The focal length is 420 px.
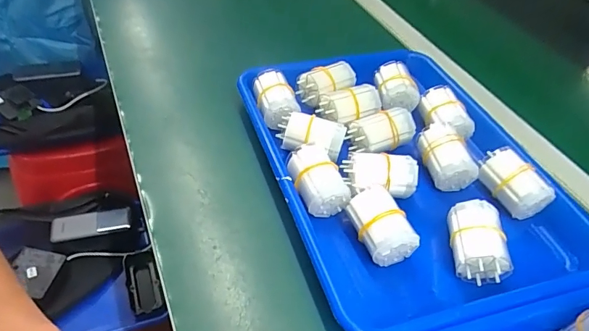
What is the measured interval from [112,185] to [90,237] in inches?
7.25

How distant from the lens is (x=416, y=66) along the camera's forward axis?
1.834ft

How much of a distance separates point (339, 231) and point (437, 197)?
114 mm

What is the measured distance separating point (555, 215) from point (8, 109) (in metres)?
0.877

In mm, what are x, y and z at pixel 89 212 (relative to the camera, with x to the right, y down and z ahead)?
(-352, 81, 701)

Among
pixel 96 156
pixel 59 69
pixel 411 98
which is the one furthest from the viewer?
pixel 59 69

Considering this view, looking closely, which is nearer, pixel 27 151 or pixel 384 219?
pixel 384 219

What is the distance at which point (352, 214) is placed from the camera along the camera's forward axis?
365mm

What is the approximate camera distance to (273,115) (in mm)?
435

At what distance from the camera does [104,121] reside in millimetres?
763

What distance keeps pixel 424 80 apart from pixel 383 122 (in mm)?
170

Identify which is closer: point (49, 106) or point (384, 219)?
point (384, 219)

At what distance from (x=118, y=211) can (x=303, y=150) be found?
0.456 metres

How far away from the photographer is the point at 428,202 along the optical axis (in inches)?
16.40

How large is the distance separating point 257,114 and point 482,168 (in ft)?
0.731

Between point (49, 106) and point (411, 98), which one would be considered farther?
point (49, 106)

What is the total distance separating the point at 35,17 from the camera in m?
0.956

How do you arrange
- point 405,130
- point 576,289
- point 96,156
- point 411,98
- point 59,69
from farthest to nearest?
1. point 59,69
2. point 96,156
3. point 411,98
4. point 405,130
5. point 576,289

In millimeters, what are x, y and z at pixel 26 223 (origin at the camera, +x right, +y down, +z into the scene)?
(-446, 97, 670)

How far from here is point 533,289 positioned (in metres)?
0.330

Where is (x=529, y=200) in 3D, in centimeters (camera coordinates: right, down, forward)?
(20.2, 3.1, 38.4)

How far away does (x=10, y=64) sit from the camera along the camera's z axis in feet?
3.291

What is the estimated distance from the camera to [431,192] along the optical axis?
0.423 metres
